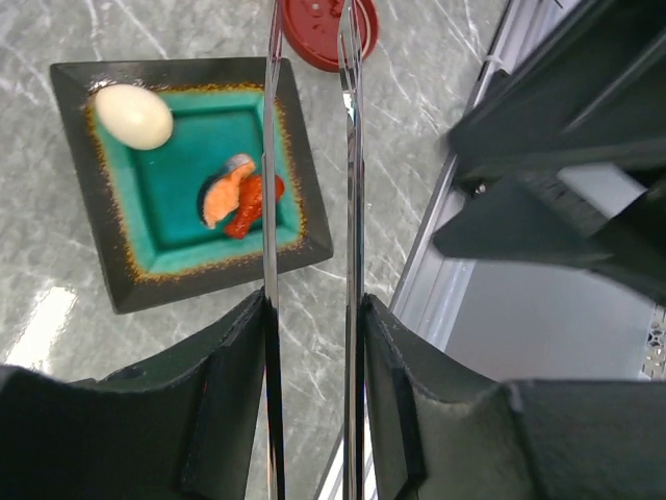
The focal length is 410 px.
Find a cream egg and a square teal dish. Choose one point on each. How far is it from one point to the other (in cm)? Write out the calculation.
Cream egg: pixel (135, 115), depth ≈ 31.8 cm
Square teal dish: pixel (160, 257), depth ≈ 35.5 cm
Offset across the image ≈ 11.3 cm
Depth offset = 35.5 - 31.8 = 3.7 cm
Straight-line distance = √(offset across the image² + depth offset²) = √(11.3² + 3.7²) = 11.9 cm
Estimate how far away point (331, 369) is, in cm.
43.3
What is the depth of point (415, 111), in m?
0.506
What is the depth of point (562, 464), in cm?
2.9
